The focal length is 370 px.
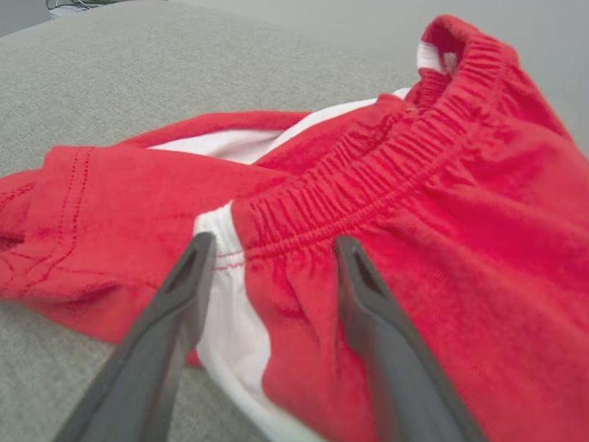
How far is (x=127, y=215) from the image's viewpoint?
0.134m

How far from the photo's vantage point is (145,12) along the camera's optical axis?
380mm

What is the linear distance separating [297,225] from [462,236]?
5.3 centimetres

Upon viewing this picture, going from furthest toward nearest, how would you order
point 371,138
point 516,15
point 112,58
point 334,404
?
1. point 516,15
2. point 112,58
3. point 371,138
4. point 334,404

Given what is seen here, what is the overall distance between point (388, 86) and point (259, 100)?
88mm

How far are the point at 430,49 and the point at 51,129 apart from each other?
0.221 m

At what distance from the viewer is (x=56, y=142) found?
0.197 metres

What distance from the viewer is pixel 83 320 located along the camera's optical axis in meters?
0.120

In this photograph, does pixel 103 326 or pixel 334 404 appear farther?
pixel 103 326

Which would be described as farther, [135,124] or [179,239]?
[135,124]

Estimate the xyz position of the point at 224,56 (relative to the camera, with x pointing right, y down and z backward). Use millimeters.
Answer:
(-55, -128, -278)

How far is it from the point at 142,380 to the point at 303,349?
47mm

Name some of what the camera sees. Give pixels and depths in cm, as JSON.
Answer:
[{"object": "garment", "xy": [436, 221], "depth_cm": 11.9}]

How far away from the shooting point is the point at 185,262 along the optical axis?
0.299 feet

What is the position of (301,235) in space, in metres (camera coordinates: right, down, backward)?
(0.002, 0.005, -0.118)

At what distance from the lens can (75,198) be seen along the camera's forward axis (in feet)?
0.447

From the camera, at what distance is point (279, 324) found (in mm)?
107

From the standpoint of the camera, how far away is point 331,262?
0.372 ft
